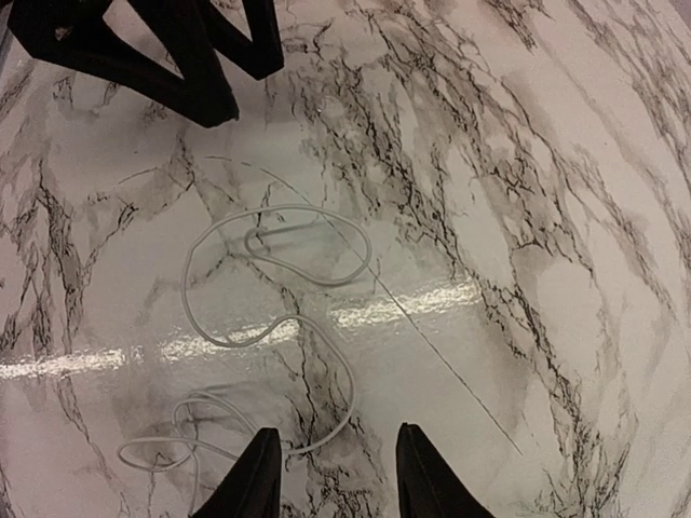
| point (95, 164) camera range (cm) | 16.8 |
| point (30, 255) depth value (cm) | 15.6 |
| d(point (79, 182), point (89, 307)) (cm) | 6.8 |
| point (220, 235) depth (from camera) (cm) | 16.4 |
